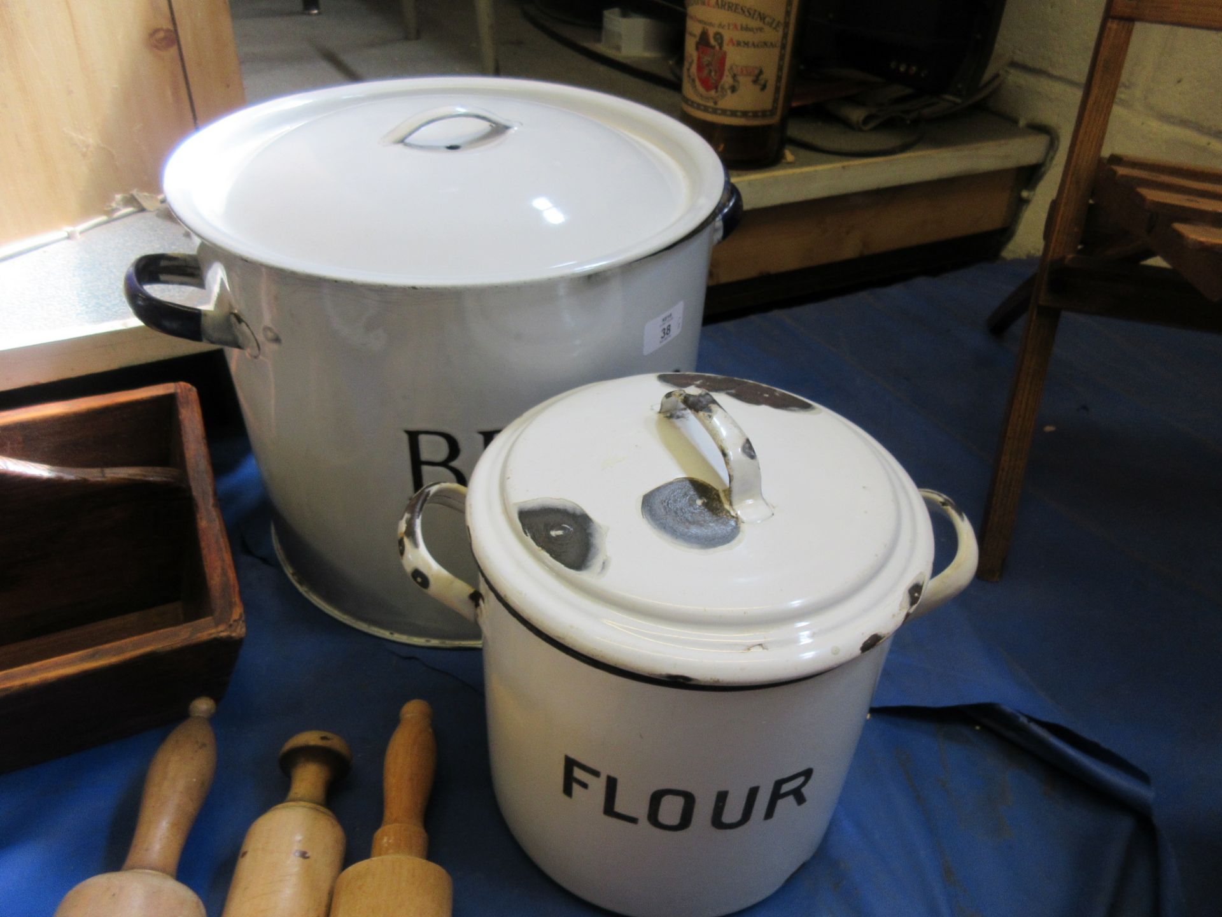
The enamel bread bin lid located at (443, 180) and the wooden chair leg located at (1016, 440): which one is nearer to the camera?
=> enamel bread bin lid
Quick one: depth of the turned wooden handle located at (175, 791)? Measure in cm. Just the number.
=> 68.8
How far from the camera would you say the surface at (14, 355) is? Measure in cm. Just the number.
=> 91.7
Where along the depth axis is the surface at (63, 786), counting from the camera? Measure in cm. Just the number.
=> 75.8
I need to know: is the surface at (18, 242) over 200 centimetres from the camera? Write 1 for yes and 0 for no.
=> 0
What depth would a depth sensor at the camera report for the surface at (298, 418)? Measure in cm. Just the number.
=> 74.6
What's the straight distance from the enamel bread bin lid located at (443, 180) over to the turned wooden handle located at (175, 791)? Measure in cm. Just the number.
=> 37.8
